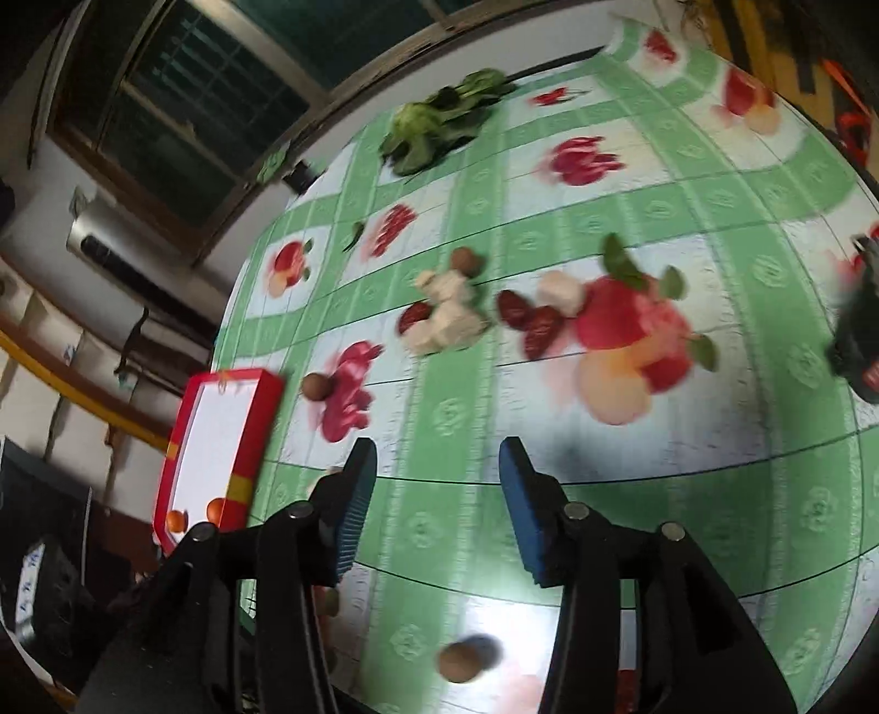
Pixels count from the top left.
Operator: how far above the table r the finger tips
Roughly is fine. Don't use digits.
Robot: five centimetres
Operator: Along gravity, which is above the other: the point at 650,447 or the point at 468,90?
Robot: the point at 468,90
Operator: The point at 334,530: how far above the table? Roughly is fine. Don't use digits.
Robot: ten centimetres
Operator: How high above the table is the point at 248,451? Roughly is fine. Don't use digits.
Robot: two centimetres
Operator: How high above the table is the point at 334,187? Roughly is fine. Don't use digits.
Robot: four centimetres
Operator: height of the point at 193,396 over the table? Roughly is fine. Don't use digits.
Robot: three centimetres
